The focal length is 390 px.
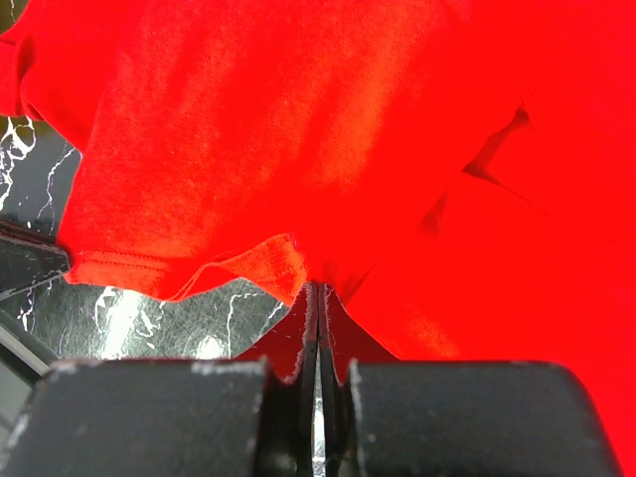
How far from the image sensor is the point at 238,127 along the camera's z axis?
184mm

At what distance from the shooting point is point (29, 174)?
255mm

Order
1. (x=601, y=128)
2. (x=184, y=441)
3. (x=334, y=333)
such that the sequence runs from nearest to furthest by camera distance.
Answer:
(x=184, y=441) < (x=334, y=333) < (x=601, y=128)

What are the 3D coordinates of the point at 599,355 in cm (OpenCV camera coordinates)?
(12.1, 4.9, 16.7)

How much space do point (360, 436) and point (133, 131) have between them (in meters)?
0.197

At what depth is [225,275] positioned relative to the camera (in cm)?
19.2

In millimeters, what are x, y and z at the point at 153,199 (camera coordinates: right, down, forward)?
(-82, -21, 190)

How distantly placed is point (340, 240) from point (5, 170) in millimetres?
243

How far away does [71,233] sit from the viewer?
19.1cm

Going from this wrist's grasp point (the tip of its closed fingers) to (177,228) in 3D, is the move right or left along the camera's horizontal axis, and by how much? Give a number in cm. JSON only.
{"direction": "left", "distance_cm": 6.9}

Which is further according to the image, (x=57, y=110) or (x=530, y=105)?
(x=57, y=110)

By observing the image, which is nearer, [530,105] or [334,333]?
[334,333]

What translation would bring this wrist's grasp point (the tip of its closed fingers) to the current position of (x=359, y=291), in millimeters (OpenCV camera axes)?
(20, 4, 41)

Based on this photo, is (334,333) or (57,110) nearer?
(334,333)

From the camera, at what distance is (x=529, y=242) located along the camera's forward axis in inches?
6.66

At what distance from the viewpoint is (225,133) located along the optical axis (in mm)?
185

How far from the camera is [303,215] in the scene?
184mm

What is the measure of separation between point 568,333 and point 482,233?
58mm

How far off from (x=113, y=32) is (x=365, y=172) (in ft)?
0.498

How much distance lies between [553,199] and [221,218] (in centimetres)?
14.8

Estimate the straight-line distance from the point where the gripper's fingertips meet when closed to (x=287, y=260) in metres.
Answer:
0.036

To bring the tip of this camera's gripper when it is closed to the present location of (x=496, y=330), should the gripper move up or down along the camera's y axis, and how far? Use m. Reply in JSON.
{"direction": "down", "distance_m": 0.022}

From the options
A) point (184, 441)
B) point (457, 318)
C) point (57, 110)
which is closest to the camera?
point (184, 441)

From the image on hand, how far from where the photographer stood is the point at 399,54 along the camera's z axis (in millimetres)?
162

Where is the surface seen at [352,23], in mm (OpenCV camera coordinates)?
(13, -93, 163)

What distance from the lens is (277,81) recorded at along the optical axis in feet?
0.584

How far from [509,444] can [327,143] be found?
159mm
